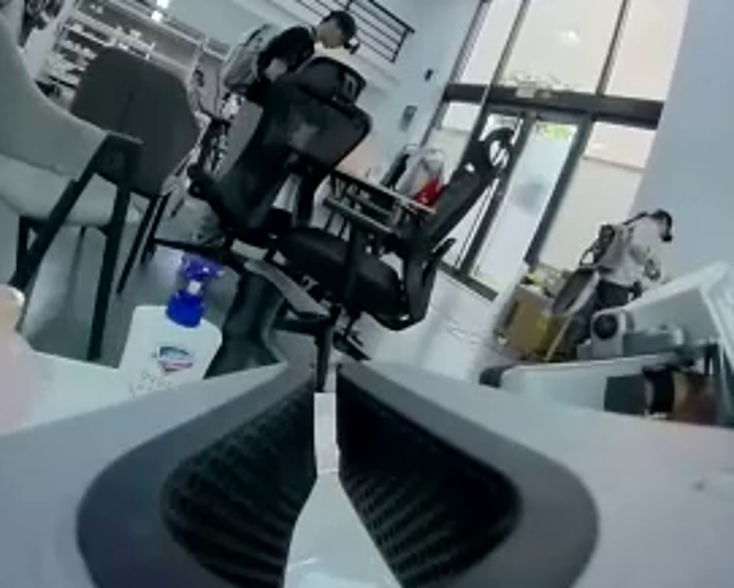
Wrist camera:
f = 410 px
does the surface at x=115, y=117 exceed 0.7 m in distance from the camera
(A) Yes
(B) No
(A)
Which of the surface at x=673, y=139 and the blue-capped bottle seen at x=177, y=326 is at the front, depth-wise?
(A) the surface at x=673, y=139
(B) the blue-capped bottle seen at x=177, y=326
(B)
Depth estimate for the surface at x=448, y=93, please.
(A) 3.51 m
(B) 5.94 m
(B)
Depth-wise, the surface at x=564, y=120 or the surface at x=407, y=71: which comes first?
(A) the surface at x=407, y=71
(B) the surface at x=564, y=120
(B)
